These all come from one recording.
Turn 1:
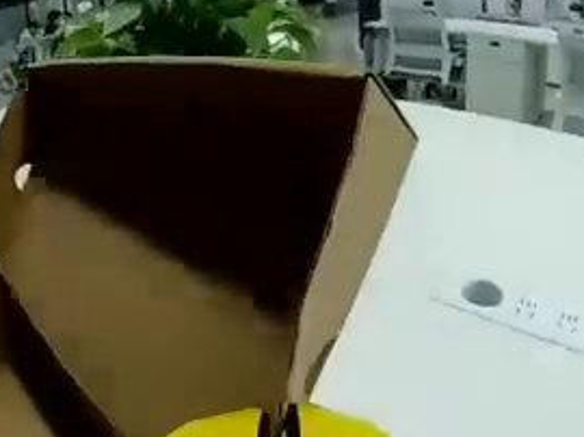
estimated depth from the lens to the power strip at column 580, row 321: 14 in
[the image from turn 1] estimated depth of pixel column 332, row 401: 12 in
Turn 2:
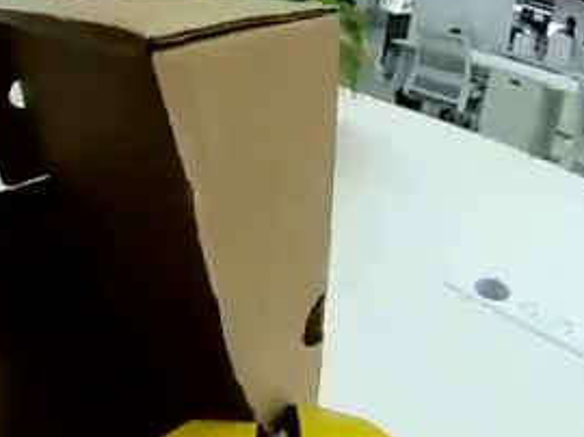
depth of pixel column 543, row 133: 113 in
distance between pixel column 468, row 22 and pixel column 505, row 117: 108 in
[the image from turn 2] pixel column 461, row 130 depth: 39 in
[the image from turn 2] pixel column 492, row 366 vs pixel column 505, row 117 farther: pixel column 505, row 117
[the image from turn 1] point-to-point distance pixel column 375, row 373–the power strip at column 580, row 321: 8 in
